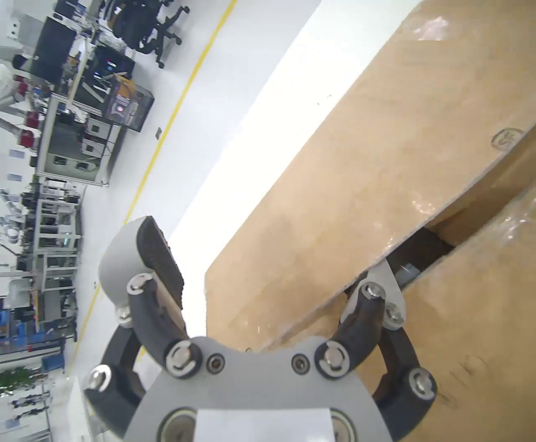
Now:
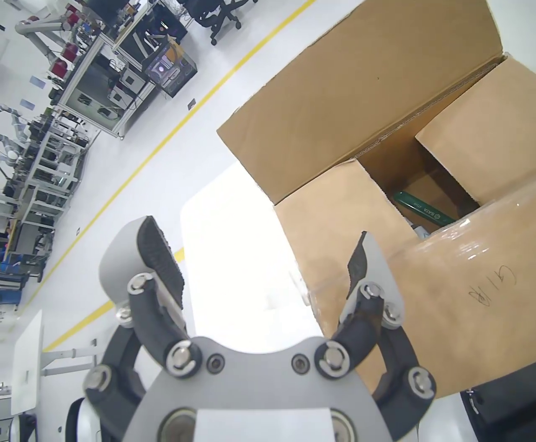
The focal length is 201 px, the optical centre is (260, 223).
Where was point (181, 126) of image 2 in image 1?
[155, 157]
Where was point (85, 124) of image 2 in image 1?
[71, 182]
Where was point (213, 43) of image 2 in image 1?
[161, 66]
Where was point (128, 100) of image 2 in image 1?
[101, 148]
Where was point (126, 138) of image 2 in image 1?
[111, 184]
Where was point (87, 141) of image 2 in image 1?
[78, 197]
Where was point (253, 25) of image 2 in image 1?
[192, 35]
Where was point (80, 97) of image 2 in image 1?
[55, 160]
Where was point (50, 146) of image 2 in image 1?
[46, 212]
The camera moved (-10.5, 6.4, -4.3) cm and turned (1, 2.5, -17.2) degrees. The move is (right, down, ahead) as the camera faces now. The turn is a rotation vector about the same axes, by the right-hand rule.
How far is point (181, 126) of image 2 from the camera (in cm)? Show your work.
In image 1: (155, 157)
Lens distortion: small
With the camera's turn undone = (155, 157) rotated by (-1, -2.5, 17.2) degrees = (169, 130)
Parallax in x = 169 - 181 = -12 px
Pixels from centre = 169 - 260 = -91 px
Depth = (focal length * move right - pixels from centre * move ahead) / parallax = (201 * (-10.5) - (-91) * (-4.3)) / (-12) = (-2110.5 - 391.3) / (-12) = -2501.8 / (-12) = 208.5 cm
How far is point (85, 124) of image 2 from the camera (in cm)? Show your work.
In image 1: (71, 182)
Lens distortion: too large to triangulate
Depth by eye ~ 423.8 cm
